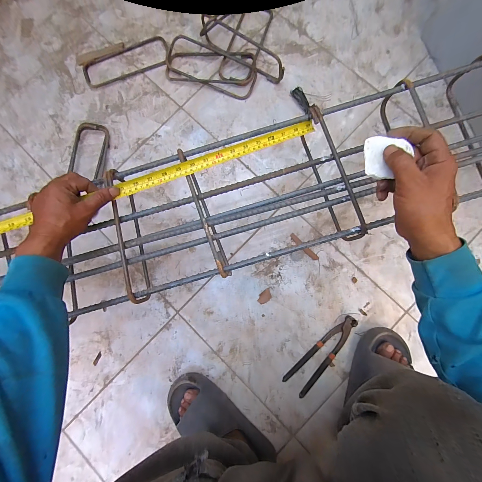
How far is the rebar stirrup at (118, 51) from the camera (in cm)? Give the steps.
Endpoints: (82, 72), (168, 45)
Physical size ≈ 26.0 cm
Apparent size = √((168 − 82)² + (72 − 45)²) = 90 px
Focal length ≈ 230 px
Distance = focal length × physical size / apparent size = 230 × 26.0 / 90 = 66.4 cm
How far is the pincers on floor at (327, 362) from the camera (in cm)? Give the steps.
Endpoints: (350, 315), (285, 382)
Physical size ≈ 22.2 cm
Apparent size = √((350 − 285)² + (382 − 315)²) = 93 px
Distance = focal length × physical size / apparent size = 230 × 22.2 / 93 = 54.9 cm
